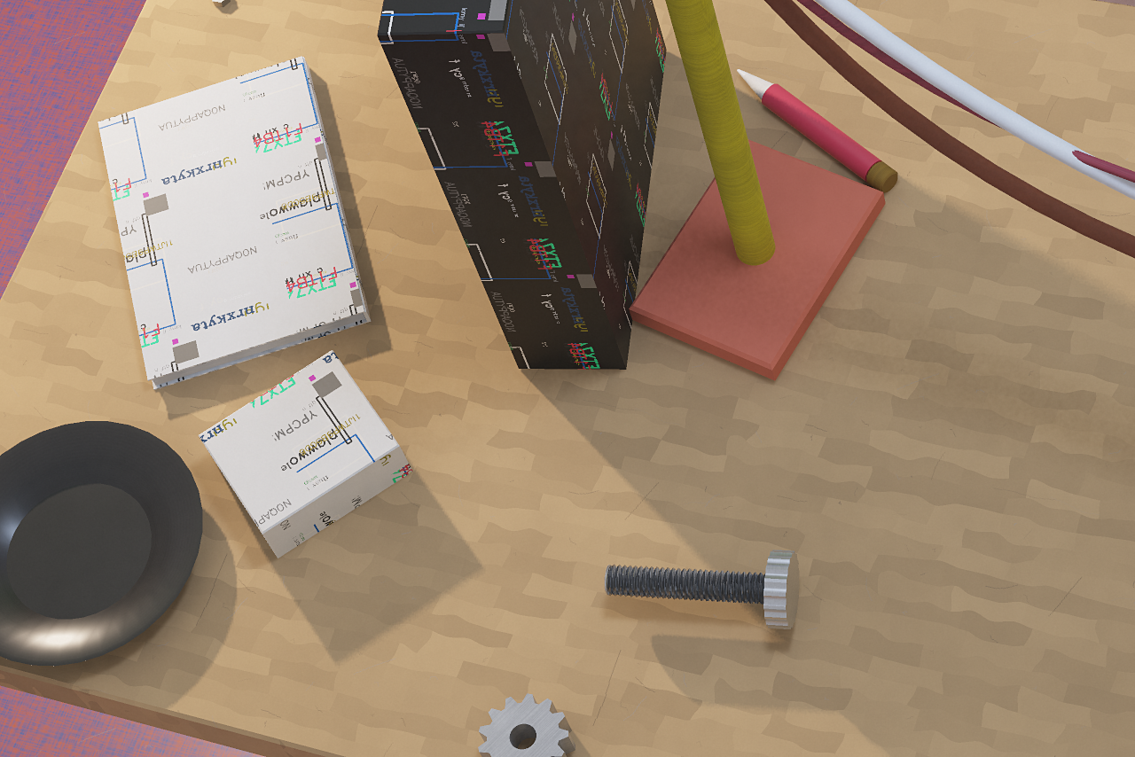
estimated depth of the box seen at column 540, row 156:
138 cm
the book seen at column 231, row 223 range from camera:
164 cm
distance the box seen at column 540, row 156 to the book seen at column 231, row 223:
31 cm
pixel column 123, row 23 to the gear seen at column 525, row 727 dist:
144 cm
the plate seen at column 91, row 540 depth from viewpoint:
156 cm
